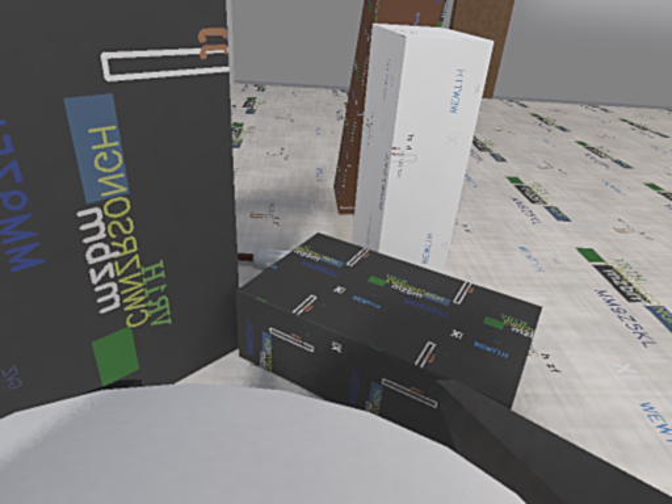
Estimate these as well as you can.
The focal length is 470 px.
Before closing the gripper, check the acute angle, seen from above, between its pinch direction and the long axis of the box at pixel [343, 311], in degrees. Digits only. 31
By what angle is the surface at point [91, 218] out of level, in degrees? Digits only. 90
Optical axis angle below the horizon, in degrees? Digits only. 30
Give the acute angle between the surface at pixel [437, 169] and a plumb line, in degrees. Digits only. 0
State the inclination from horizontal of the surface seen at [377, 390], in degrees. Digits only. 90
